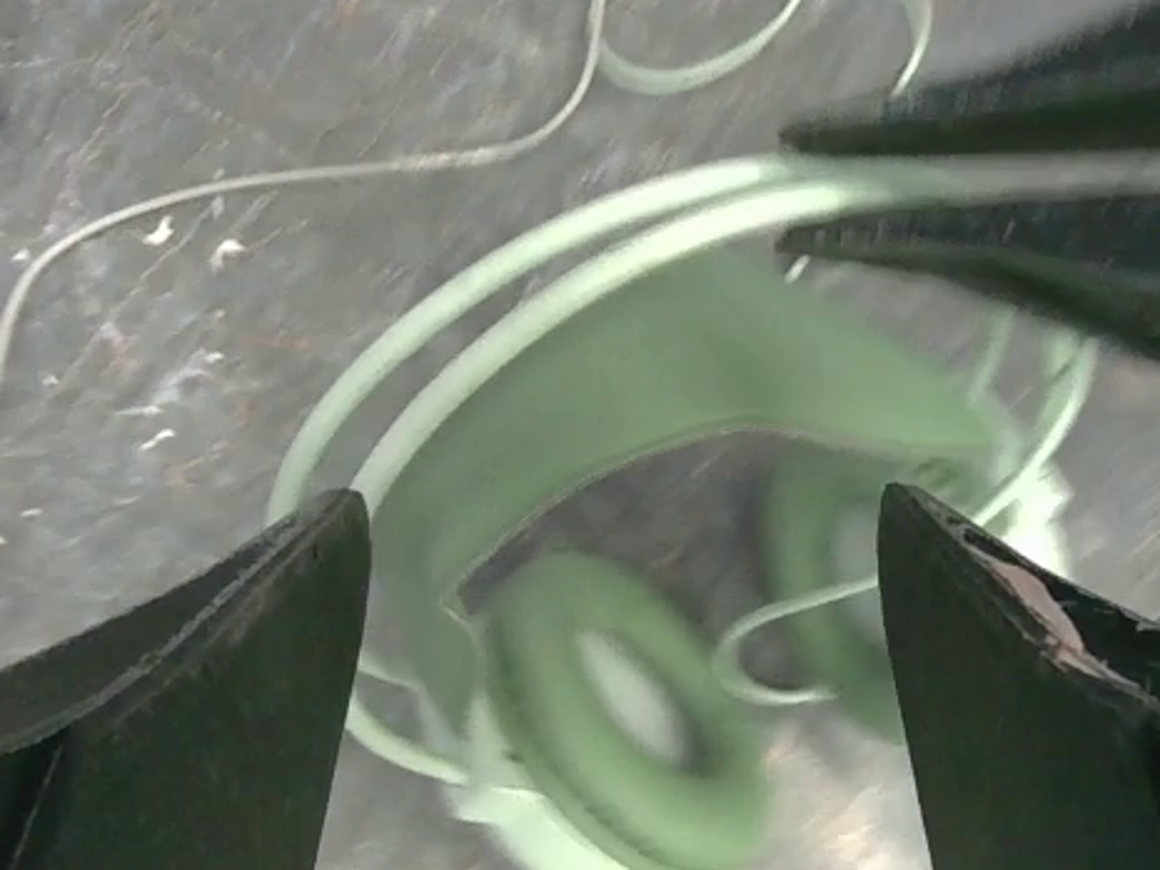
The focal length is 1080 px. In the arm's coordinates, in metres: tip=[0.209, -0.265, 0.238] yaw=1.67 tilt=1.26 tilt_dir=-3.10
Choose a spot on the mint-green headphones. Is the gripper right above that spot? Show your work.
Mint-green headphones: pixel (584, 744)
Where the gripper would land: (540, 649)
Error right in the image ≈ 0.012 m
Error up in the image ≈ -0.023 m
Image right, in the arm's axes = (cos(yaw), sin(yaw)) = (cos(1.67), sin(1.67)) = (-0.099, 0.995)
Image up, in the arm's axes = (-sin(yaw), cos(yaw)) = (-0.995, -0.099)
Move = error right × image right + error up × image up = 0.012 × (-0.099, 0.995) + (-0.023) × (-0.995, -0.099) = (0.022, 0.014) m
New position = tip + move = (0.209, -0.265) + (0.022, 0.014) = (0.231, -0.251) m
Distance to move = √(0.022² + 0.014²) = 0.026 m
Lined up (within 0.02 m)? 0.026 ≥ 0.02, so no
